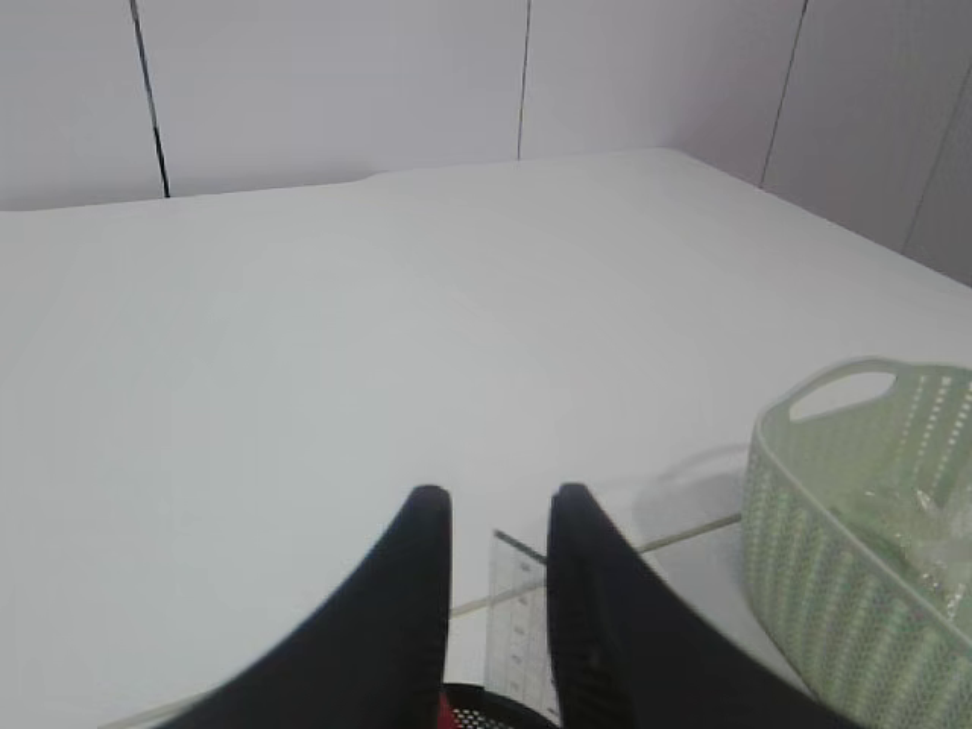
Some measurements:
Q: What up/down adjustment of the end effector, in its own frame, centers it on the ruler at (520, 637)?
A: Shift 5.5 cm down.
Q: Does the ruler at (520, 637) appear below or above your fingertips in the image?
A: In the image, the ruler at (520, 637) is below the fingertips.
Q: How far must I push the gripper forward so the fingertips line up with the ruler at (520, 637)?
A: That'd be 3.7 cm.
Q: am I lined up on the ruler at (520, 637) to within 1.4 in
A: no
